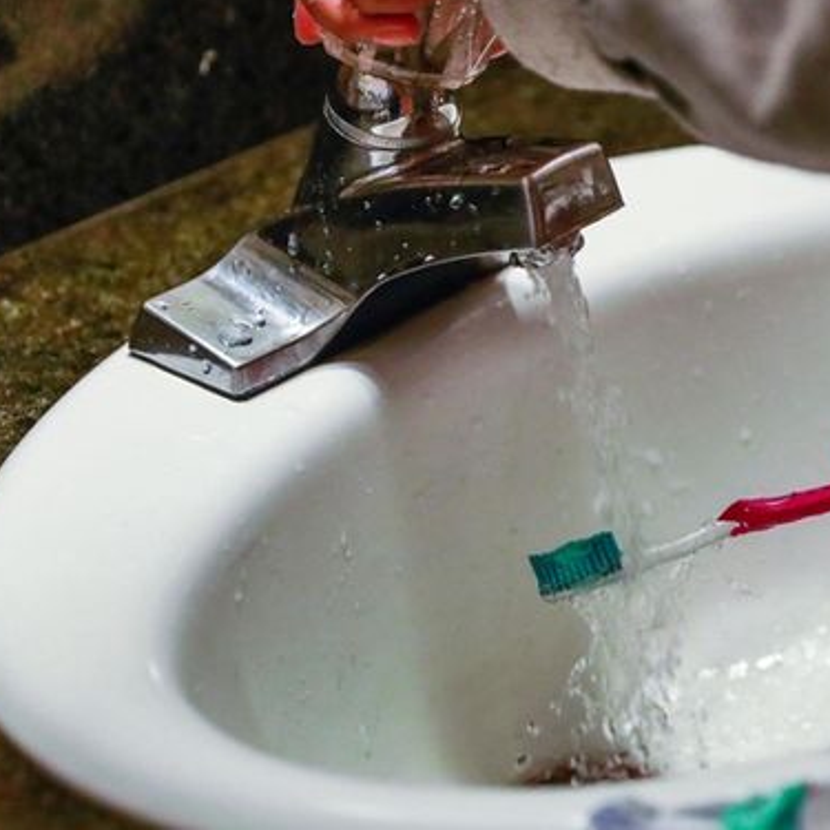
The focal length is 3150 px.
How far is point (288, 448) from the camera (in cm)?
87.5
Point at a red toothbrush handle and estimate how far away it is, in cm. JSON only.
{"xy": [824, 496], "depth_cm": 87.1}
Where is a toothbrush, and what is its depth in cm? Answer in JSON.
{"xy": [733, 521], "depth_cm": 88.6}
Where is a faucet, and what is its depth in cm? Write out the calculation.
Location: (377, 215)
Endpoints: (169, 370), (594, 144)
Apparent span = sqrt((594 - 169)^2 + (370 - 144)^2) = 481 px
Physical span ≈ 13.6 cm
Distance from the camera = focal length * physical span / apparent span = 3150 * 13.6 / 481 = 89.1 cm
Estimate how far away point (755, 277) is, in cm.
97.1
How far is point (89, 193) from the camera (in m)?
1.025
